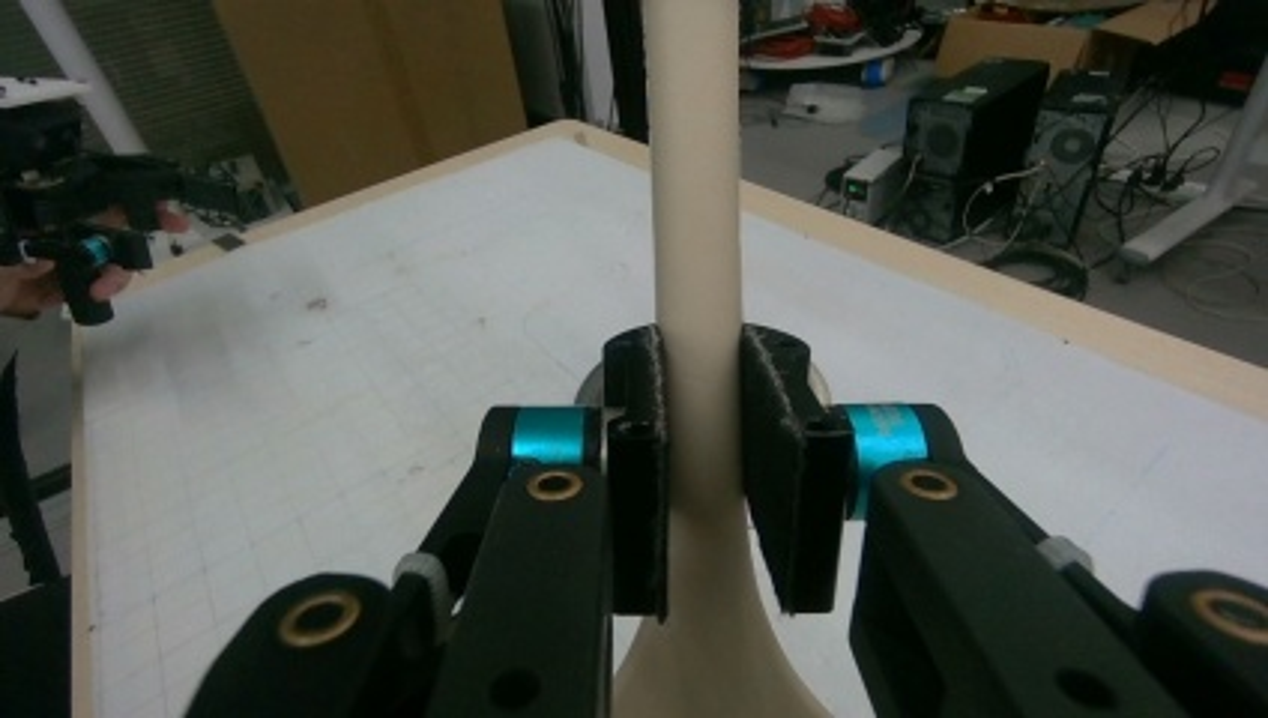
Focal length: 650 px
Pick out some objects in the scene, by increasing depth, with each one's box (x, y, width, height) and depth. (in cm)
1. black computer tower: [1011, 72, 110, 173], 141.6 cm
2. black computer tower: [891, 57, 159, 185], 148.6 cm
3. white power supply box: [840, 147, 66, 77], 169.4 cm
4. brown cardboard panel: [215, 0, 201, 203], 182.0 cm
5. cardboard box: [215, 0, 311, 206], 189.3 cm
6. brown cardboard panel: [380, 0, 146, 162], 197.2 cm
7. brown cardboard panel: [936, 15, 153, 63], 223.8 cm
8. cardboard box: [936, 0, 266, 78], 224.4 cm

